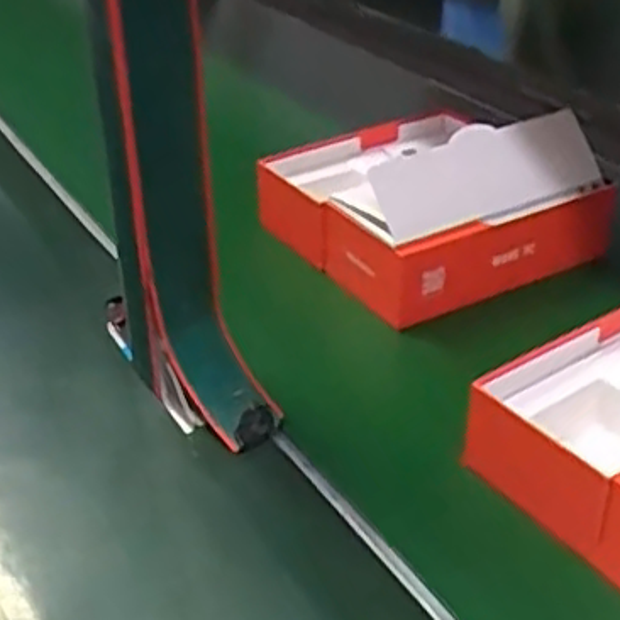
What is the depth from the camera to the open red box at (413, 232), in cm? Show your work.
Edges: (263, 228), (583, 137)
Real size parallel to the image plane: about 24.4 cm
Apparent size = sqrt((583 - 263)^2 + (228 - 137)^2) = 333 px
Focal length: about 960 px
Distance from the camera = focal length * real size / apparent size = 960 * 24.4 / 333 = 70.3 cm
